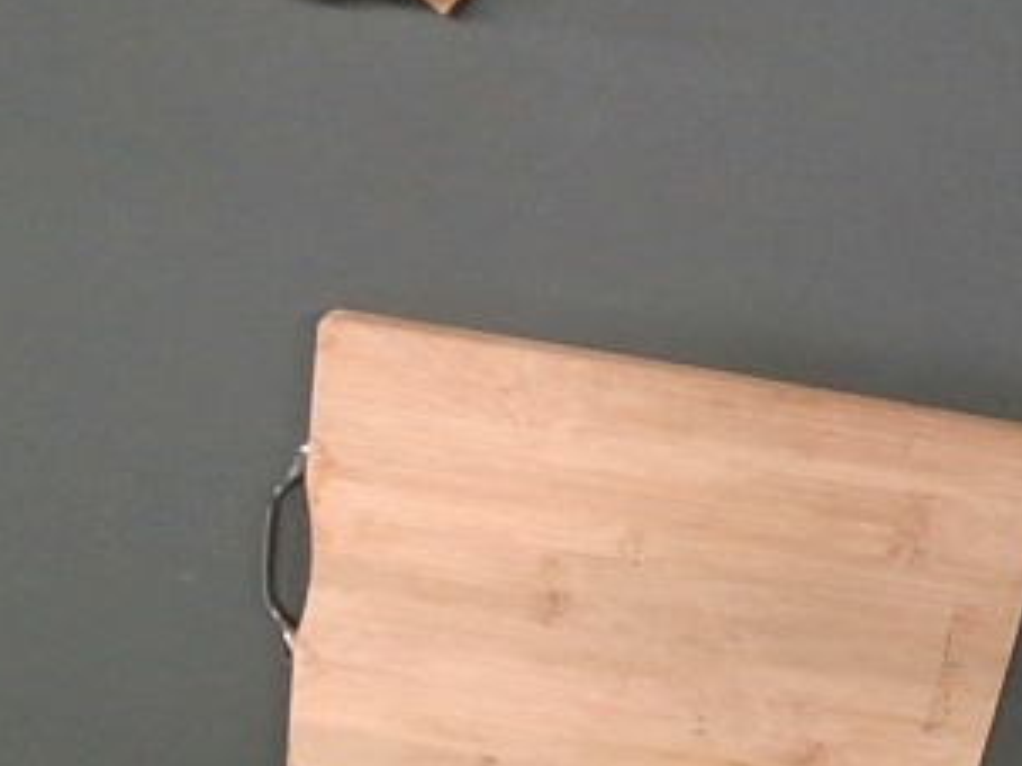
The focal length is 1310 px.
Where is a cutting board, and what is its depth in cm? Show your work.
Location: (666, 598)
Edges: (308, 545), (1007, 662)
Size in pixels = sqrt((1007 - 308)**2 + (662 - 545)**2) = 709 px
Real size ~ 32.7 cm
Distance = focal length * real size / size in pixels = 1310 * 32.7 / 709 = 60.4 cm
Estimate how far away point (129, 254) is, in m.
0.57
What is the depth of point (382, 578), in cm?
60.4
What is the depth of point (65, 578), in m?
0.62
